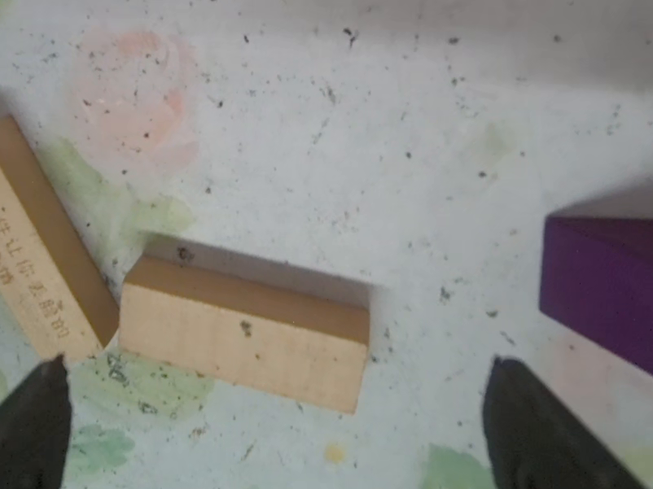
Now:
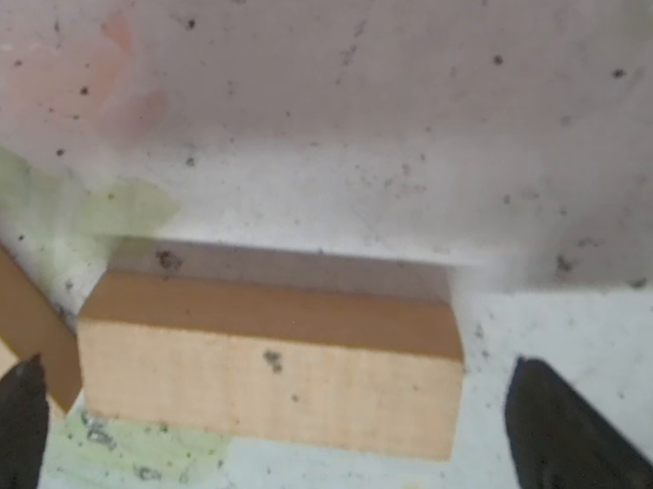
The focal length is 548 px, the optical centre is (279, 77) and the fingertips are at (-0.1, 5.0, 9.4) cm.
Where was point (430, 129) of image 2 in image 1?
[364, 192]
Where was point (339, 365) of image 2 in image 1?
[287, 337]
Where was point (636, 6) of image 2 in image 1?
[493, 135]
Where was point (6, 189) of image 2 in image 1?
[84, 190]
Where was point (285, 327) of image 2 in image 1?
[257, 308]
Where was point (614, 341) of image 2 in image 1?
[476, 352]
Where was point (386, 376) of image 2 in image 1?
[317, 348]
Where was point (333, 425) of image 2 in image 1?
[280, 379]
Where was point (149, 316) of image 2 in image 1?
[169, 288]
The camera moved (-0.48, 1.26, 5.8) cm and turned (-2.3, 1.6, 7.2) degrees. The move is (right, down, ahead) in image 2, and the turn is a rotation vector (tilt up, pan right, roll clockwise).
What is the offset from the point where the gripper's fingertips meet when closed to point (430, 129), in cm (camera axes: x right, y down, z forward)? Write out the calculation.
Same point in image 1: (364, 192)
Lens distortion: small
With the camera's turn undone = (364, 192) rotated by (2.3, -1.6, -7.2) degrees = (360, 158)
Disparity in x = 360 - 430 = -70 px
Pixels from centre = 360 - 279 = 81 px
Depth = (focal length * move right - pixels from centre * move ahead) / disparity = (548 * (-0.48) - 81 * 5.8) / (-70) = (-263.04 - 469.8) / (-70) = -732.84 / (-70) = 10.5 cm
Right of the camera = (x - centre x) * depth / focal length = (430 - 279) * 10.5 / 548 = 2.9 cm
Down from the camera = (y - centre y) * depth / focal length = (129 - 77) * 10.5 / 548 = 1.0 cm
Offset = (right, down, depth) - fingertips = (2.9, 1.0, 10.5) - (-0.1, 5.0, 9.4) = (3.0, -4.0, 1.1) cm
Would closing now pinch that exact spot? no
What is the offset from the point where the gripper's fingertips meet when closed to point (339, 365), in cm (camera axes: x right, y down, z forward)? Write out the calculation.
Same point in image 1: (287, 337)
Lens distortion: small, but non-square pixels can throw off triangulation
Depth by eye ~ 10.4 cm
Right of the camera ~ 1.1 cm
Down from the camera ~ 5.1 cm
Offset = (right, down, depth) - fingertips = (1.1, 5.1, 10.4) - (-0.1, 5.0, 9.4) = (1.2, 0.1, 1.0) cm
Would closing now pinch that exact spot? maybe
